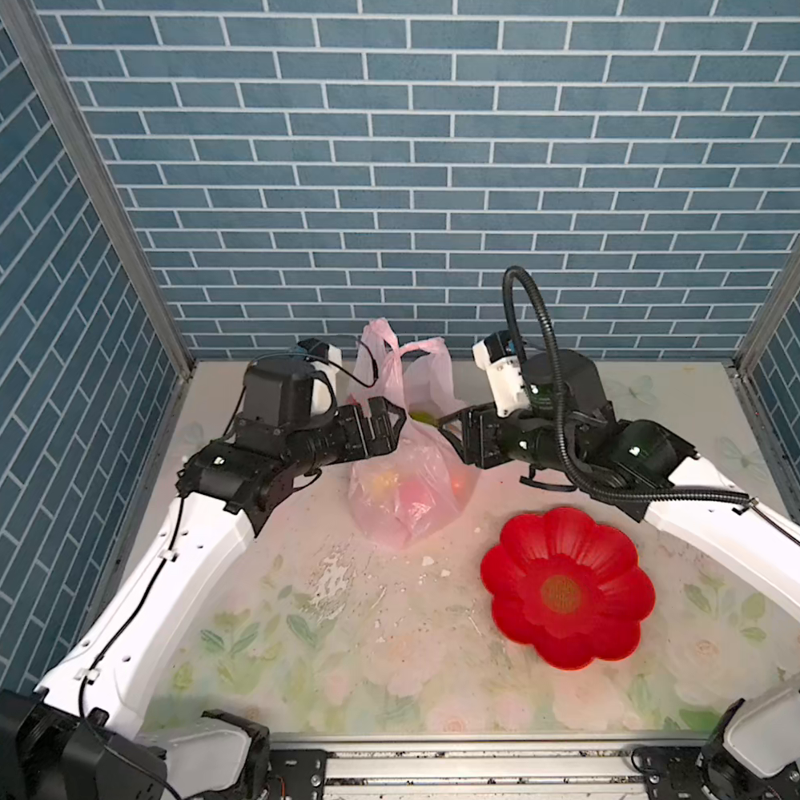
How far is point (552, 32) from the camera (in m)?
0.798
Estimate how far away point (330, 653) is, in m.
0.857
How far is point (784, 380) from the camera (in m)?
1.153
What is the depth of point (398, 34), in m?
0.797
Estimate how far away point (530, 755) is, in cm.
78.7
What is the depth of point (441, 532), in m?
0.986
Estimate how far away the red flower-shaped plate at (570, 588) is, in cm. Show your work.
Endpoints: (498, 546), (641, 629)
Actual size ≈ 23.7 cm
Size in pixels = sqrt((641 - 498)^2 + (629 - 546)^2) = 165 px
Focal length ≈ 590 px
Distance = focal length * actual size / size in pixels = 590 * 23.7 / 165 = 84.7 cm
